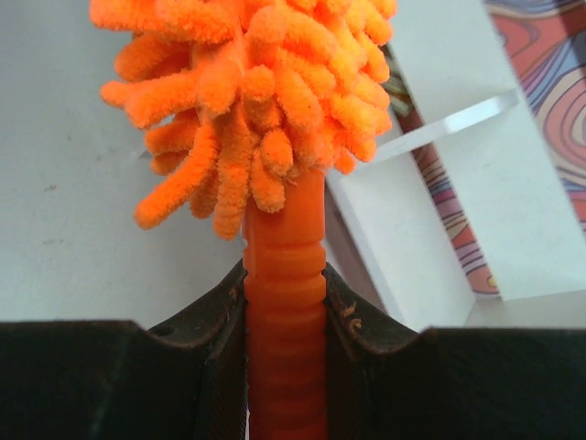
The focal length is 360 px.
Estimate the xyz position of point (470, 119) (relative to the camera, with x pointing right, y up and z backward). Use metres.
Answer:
(0.110, 0.064, -0.223)

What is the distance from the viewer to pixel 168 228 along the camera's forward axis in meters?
0.44

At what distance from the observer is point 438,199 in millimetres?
666

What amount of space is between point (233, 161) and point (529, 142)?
311mm

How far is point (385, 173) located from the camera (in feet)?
1.09

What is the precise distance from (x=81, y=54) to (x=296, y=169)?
0.46 metres

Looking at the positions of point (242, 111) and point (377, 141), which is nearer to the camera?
point (242, 111)

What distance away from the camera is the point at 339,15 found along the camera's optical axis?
92 millimetres

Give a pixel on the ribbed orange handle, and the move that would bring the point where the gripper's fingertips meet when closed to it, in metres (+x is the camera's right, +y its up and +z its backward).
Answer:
(284, 302), offset (-0.001, -0.005, 0.045)

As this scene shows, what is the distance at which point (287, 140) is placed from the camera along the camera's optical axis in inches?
3.53

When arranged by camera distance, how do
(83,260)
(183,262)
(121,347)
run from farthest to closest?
(183,262), (83,260), (121,347)

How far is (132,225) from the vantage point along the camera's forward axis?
41.2 centimetres

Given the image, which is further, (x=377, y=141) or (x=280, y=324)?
(x=377, y=141)

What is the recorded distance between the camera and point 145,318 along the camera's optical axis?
39.1 centimetres

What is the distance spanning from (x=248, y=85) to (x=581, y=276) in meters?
0.36

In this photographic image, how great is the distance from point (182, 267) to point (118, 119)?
0.20 metres

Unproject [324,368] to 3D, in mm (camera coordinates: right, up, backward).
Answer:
(9, -41, -103)

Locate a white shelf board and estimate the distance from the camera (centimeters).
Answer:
(430, 211), 37.7 centimeters

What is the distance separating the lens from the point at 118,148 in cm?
42.8
